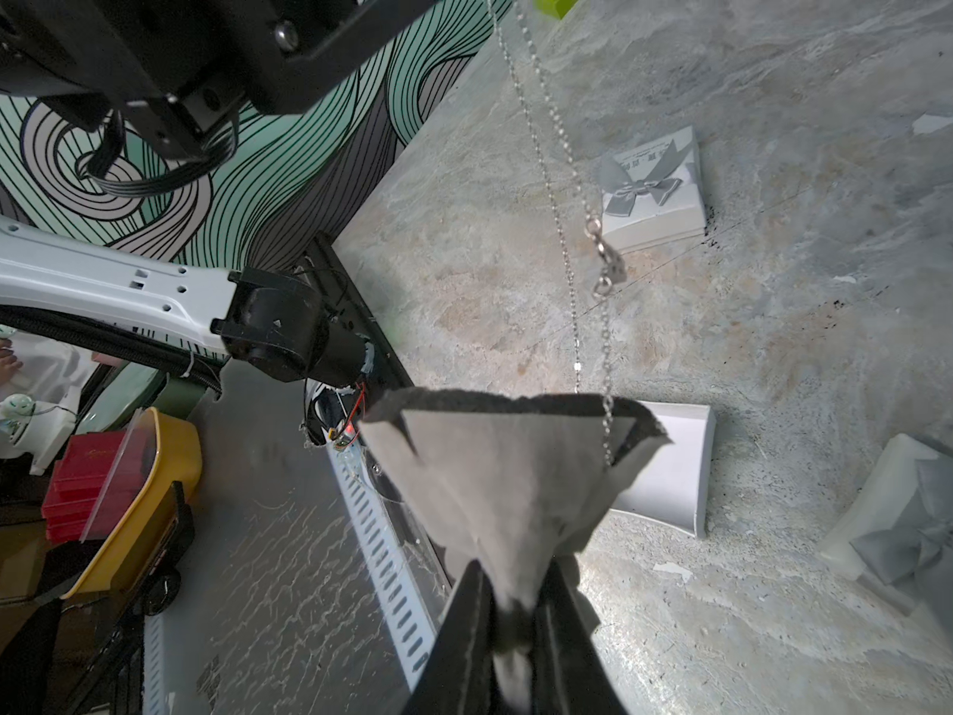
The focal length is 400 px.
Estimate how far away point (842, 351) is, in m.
0.248
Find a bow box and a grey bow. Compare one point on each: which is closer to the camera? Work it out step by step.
Bow box: at (651, 177), depth ≈ 31.6 cm
Grey bow: at (913, 557), depth ≈ 19.8 cm
Comparison: 19.8 < 31.6
Answer: grey bow
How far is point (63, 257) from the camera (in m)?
0.317
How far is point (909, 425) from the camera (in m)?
0.220
